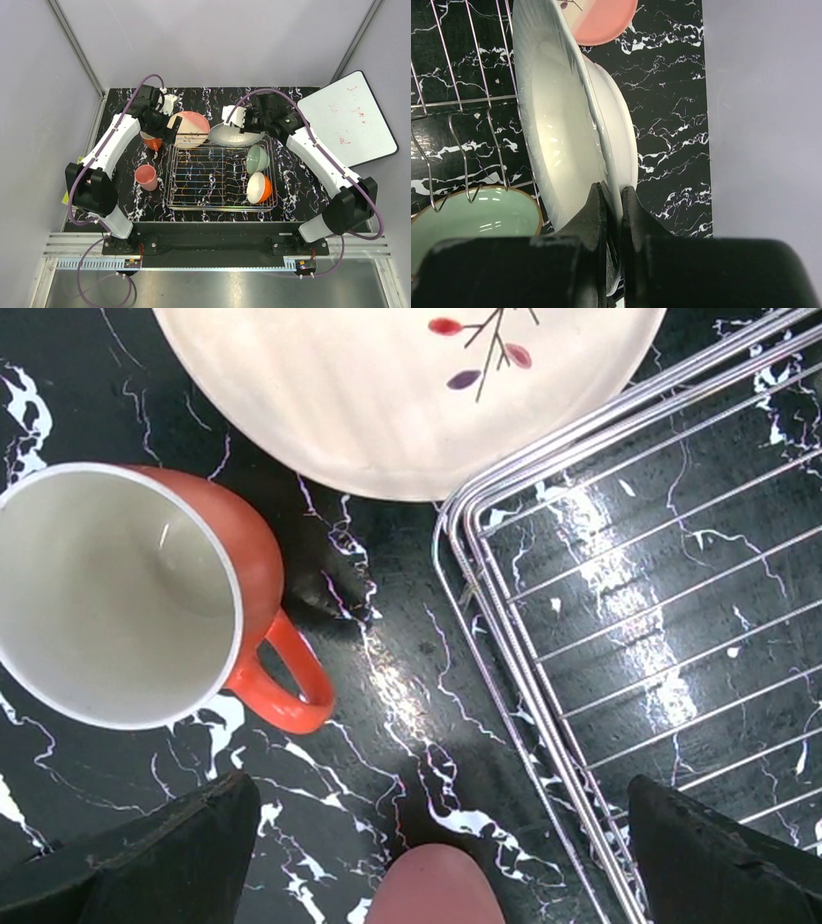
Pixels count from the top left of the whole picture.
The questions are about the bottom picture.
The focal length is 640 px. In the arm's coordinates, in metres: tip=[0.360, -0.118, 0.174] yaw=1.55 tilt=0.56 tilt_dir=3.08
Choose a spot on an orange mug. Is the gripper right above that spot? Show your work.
Orange mug: pixel (116, 594)
Where the gripper would land: (440, 641)
Offset right in the image ~ -0.130 m
Offset up in the image ~ 0.027 m
Image right, in the arm's axes = (cos(yaw), sin(yaw)) = (cos(1.55), sin(1.55)) = (0.021, 1.000)
Image up, in the arm's axes = (-sin(yaw), cos(yaw)) = (-1.000, 0.021)
Move = offset right * image right + offset up * image up = -0.130 * (0.021, 1.000) + 0.027 * (-1.000, 0.021) = (-0.030, -0.129) m
Goal = tip + move = (0.360, -0.118) + (-0.030, -0.129) = (0.330, -0.247) m
Distance to move = sqrt((-0.030)**2 + (-0.129)**2) = 0.132 m
Lined up (within 0.02 m)? 0.132 >= 0.02, so no
